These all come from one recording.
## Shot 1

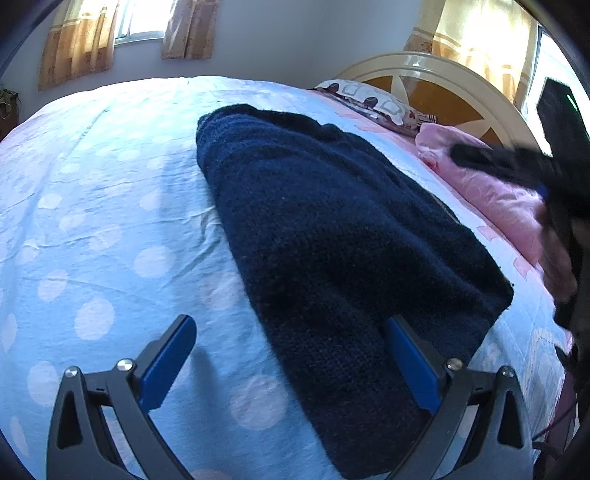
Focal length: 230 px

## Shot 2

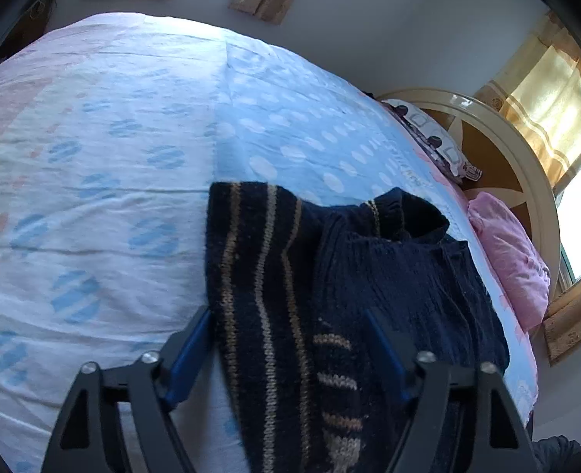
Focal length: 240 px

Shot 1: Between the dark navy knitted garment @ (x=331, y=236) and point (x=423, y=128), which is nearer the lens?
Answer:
The dark navy knitted garment @ (x=331, y=236)
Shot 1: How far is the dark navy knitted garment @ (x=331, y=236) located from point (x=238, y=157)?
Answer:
~9.2 cm
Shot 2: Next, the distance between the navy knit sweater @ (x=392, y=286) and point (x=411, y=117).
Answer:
~118.1 cm
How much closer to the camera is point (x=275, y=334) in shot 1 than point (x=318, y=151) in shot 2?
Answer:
16.7 cm
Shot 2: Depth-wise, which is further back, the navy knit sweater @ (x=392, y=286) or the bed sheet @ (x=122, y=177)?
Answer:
The navy knit sweater
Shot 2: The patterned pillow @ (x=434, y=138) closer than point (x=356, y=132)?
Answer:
No
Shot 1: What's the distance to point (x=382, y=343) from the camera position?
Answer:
~10.0 cm
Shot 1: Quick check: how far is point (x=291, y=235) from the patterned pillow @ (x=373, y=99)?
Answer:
~104.3 cm
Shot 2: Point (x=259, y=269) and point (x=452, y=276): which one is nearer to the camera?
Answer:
Point (x=259, y=269)
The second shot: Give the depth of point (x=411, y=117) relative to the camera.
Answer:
~97.9 cm
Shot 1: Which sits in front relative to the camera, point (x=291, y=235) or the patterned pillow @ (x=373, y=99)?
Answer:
Point (x=291, y=235)
